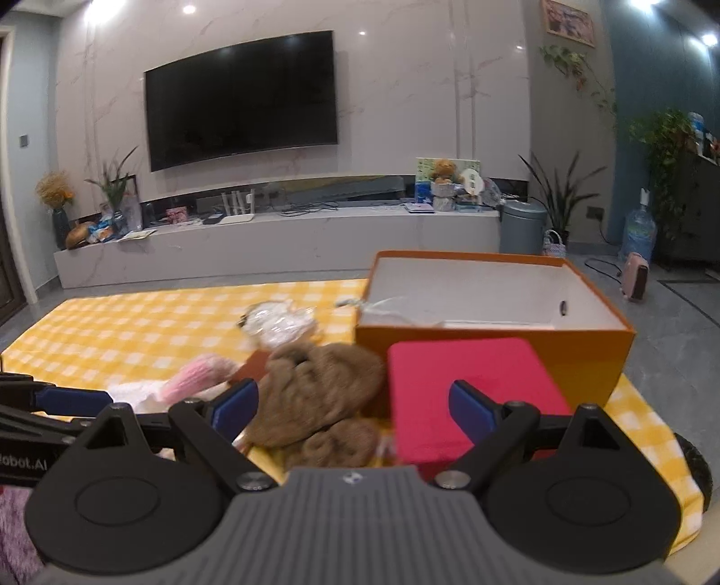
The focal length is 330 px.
Query: Work out whether the red box at 465,360 or the spot at 155,244 is the more distant one. If it isn't there, say null.
Result: Comparing how far the red box at 465,360 and the spot at 155,244 are from the camera, the farther is the spot at 155,244.
Query: Give a pixel on the open orange box, and its distance along the optical axis in m. If it isn't there, say null.
Result: 495,297, 0.48 meters
